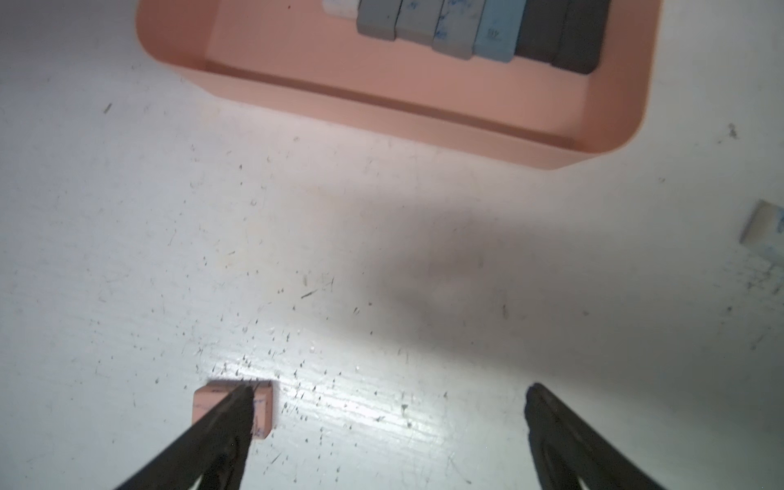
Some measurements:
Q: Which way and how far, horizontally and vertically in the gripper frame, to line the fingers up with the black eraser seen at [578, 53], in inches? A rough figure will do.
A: Right 4 in; up 4 in
